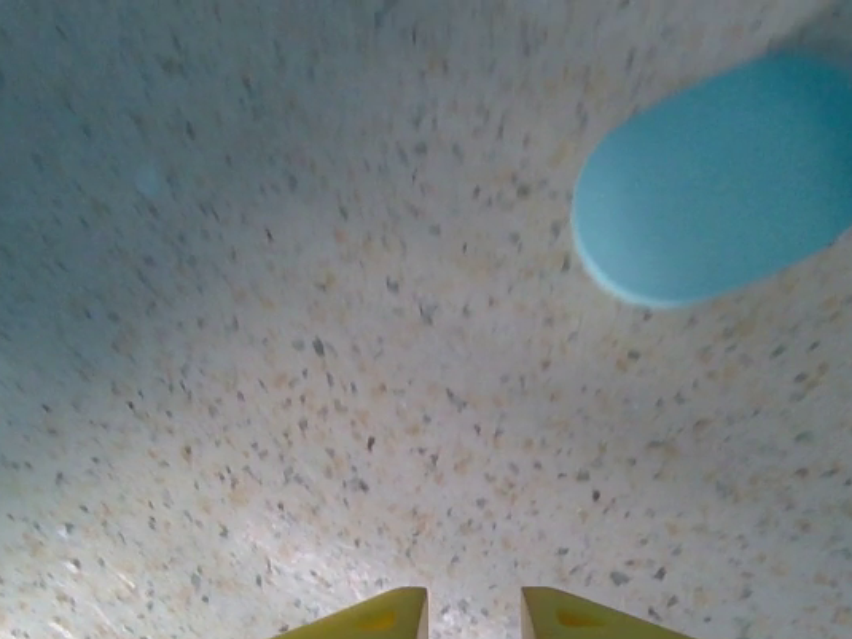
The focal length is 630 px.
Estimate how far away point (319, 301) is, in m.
0.168
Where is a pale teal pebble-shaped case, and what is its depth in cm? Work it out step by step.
Pixel: (738, 176)
Edge pixels: (687, 90), (770, 275)
Span in the image = √((770 - 687)² + (275 - 90)²) = 203 px
True span ≈ 4.0 cm
Distance = focal length · true span / span in the image = 630 · 4.0 / 203 = 12.4 cm
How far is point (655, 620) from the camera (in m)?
0.151
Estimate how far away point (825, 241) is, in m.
0.117
